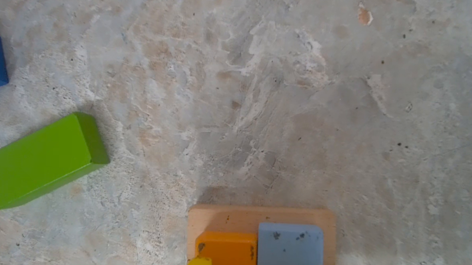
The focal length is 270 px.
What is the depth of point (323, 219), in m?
0.135
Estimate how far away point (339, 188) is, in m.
0.148
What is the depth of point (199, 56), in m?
0.159
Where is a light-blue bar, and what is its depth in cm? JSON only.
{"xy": [289, 251], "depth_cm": 12.1}
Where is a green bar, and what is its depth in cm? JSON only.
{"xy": [44, 160], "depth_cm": 14.7}
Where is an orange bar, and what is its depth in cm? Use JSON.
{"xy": [227, 254], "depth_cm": 12.3}
